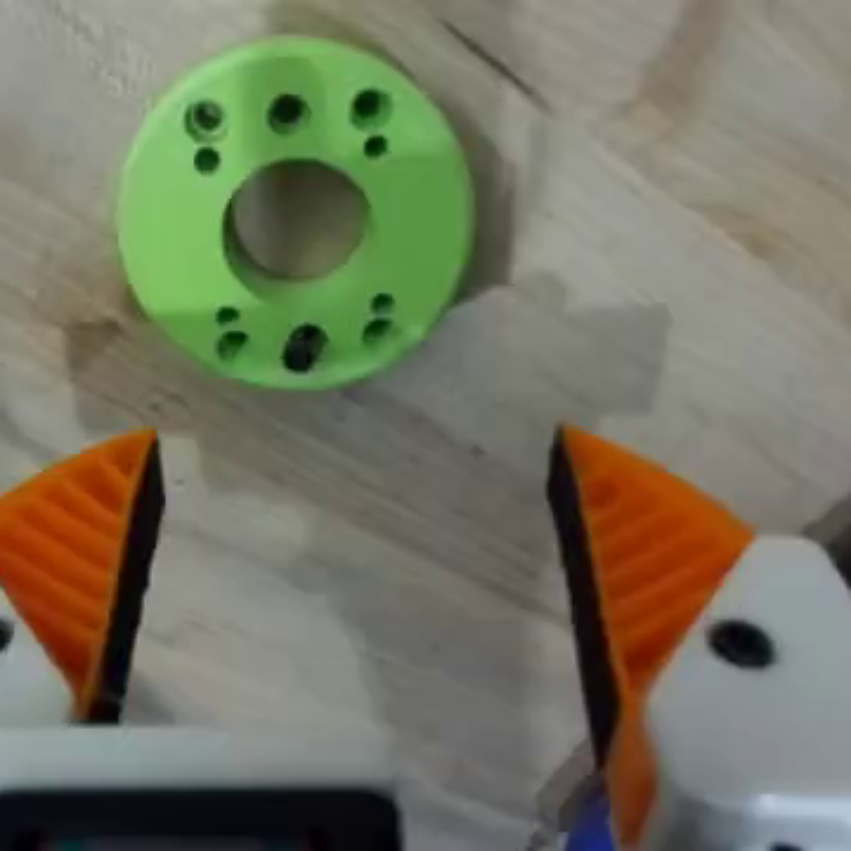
<question>For my lab report, what is the width of the green disc near (x=296, y=98)? [meters] Format: JSON</question>
<answer>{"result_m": 0.086}</answer>
<question>Distance of the green disc near (x=296, y=98) from the lens? [meters] Format: JSON</question>
<answer>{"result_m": 0.203}</answer>
